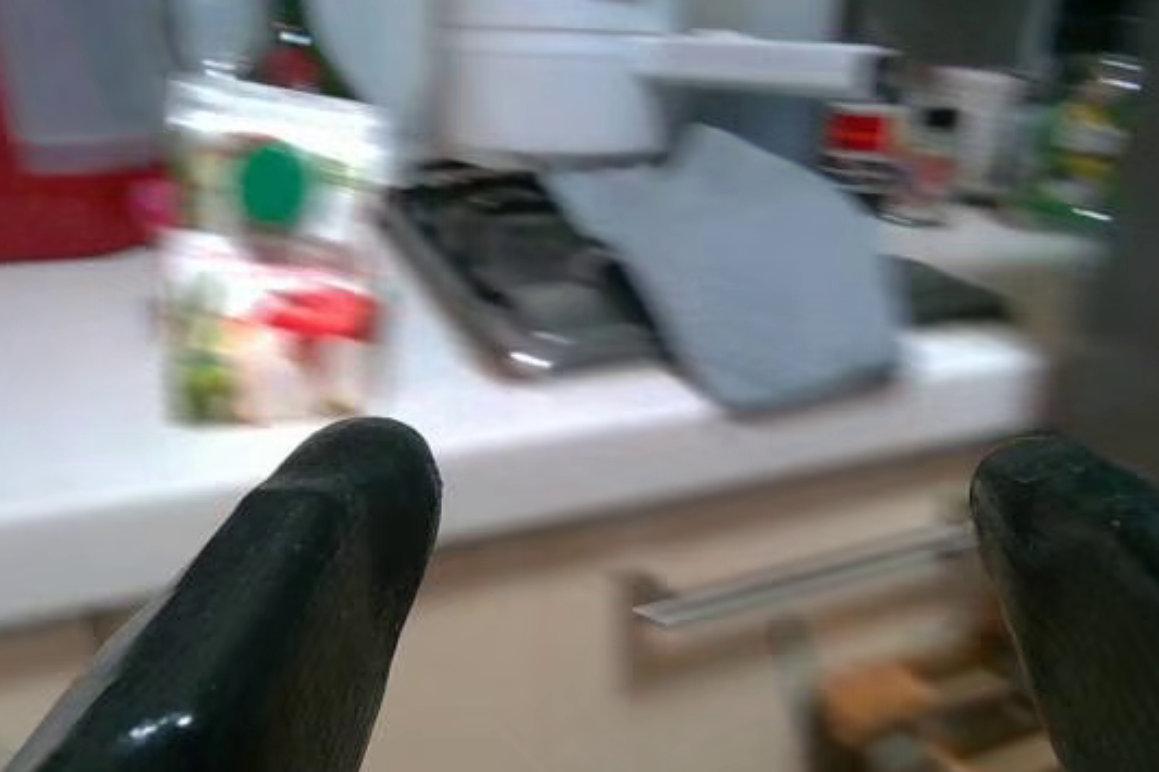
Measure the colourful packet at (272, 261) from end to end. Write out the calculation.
Physical size ~ 12.2 cm
Opposite edges: (270, 426), (275, 89)
Size in the image = sqrt((275 - 270)**2 + (426 - 89)**2) = 337 px
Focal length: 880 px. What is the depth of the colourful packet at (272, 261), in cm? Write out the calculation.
Depth = focal length * physical size / size in the image = 880 * 12.2 / 337 = 31.9 cm
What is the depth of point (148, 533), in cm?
29.1
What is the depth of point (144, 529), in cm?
29.1
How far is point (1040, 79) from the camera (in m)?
0.910
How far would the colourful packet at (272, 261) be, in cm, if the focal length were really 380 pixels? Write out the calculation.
Depth = focal length * physical size / size in the image = 380 * 12.2 / 337 = 13.8 cm
